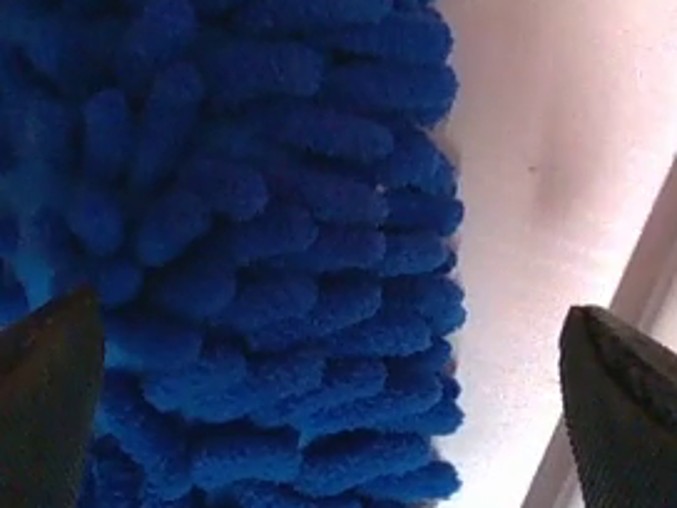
point (596, 394) depth value (centimeters)	13.4
depth to point (170, 56) (centimeters)	13.4
distance from point (168, 120) to point (596, 394) (centimeters)	6.9
point (168, 120) distance from lens (centimeters)	13.5
point (573, 260) camera depth (centimeters)	17.0
distance camera to point (108, 240) (centimeters)	14.3
point (593, 21) distance to camera (centimeters)	15.6
